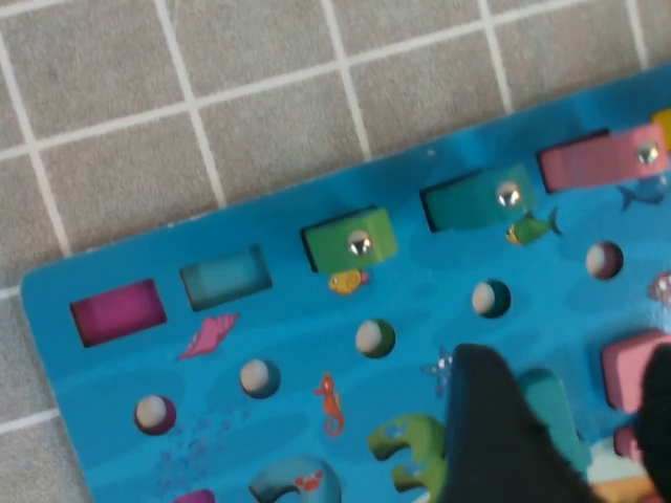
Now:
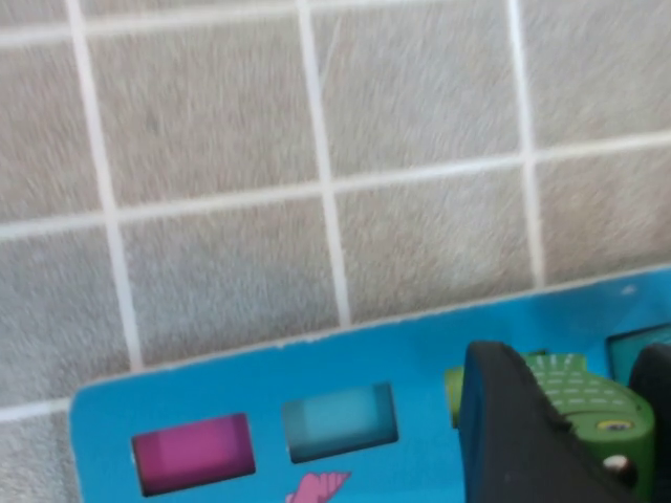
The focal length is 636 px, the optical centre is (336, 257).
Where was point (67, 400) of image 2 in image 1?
[19, 285]
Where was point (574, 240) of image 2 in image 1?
[386, 121]
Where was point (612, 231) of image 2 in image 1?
[414, 110]
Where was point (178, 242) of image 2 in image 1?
[85, 160]
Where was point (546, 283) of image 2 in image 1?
[372, 157]
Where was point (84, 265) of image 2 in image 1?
[18, 186]
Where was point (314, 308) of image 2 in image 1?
[194, 197]
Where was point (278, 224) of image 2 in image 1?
[158, 138]
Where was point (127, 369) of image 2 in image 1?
[60, 257]
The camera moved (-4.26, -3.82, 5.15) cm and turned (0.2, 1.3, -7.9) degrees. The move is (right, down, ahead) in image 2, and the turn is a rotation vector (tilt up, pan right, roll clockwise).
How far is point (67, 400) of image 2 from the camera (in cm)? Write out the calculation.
Same point in image 1: (19, 285)
Lens distortion: small
With the camera's turn undone = (19, 285) rotated by (-0.2, -1.3, 7.9) degrees = (0, 242)
Parallax in y = 242 - 400 = -158 px
Pixels from centre = 242 - 257 = -15 px
Depth = (focal length · move down - pixels from centre · move ahead) / parallax = (636 · (-3.82) - (-15) · 5.15) / (-158) = (-2429.52 - (-77.25)) / (-158) = -2352.27 / (-158) = 14.9 cm
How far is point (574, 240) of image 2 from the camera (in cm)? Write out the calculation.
Same point in image 1: (386, 121)
Lens distortion: small
With the camera's turn undone = (386, 121) rotated by (-0.2, -1.3, 7.9) degrees = (390, 131)
Parallax in x = 390 - 574 = -184 px
Pixels from centre = 390 - 336 = 54 px
Depth = (focal length · move right - pixels from centre · move ahead) / parallax = (636 · (-4.26) - 54 · 5.15) / (-184) = (-2709.36 - 278.1) / (-184) = -2987.46 / (-184) = 16.2 cm
